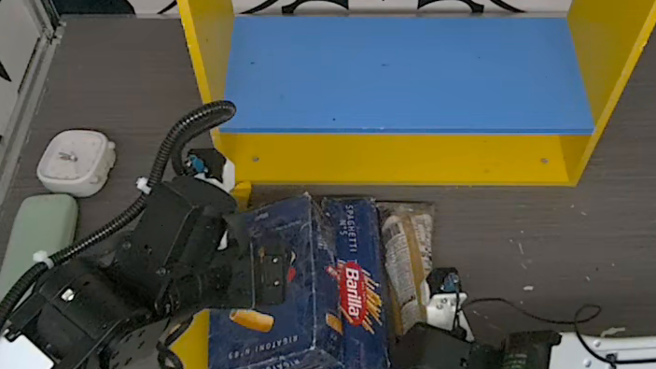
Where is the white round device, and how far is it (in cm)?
(73, 162), 100.1 cm
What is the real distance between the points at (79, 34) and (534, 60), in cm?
77.9
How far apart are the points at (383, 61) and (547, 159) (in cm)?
28.6
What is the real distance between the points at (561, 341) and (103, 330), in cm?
36.5
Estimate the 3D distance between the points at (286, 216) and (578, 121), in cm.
39.1
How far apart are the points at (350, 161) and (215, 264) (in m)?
0.425
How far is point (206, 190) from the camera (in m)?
0.574
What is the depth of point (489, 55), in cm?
99.2
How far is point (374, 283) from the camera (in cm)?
86.8
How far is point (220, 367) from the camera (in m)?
0.784
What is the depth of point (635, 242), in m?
0.967
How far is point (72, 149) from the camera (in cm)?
101.6
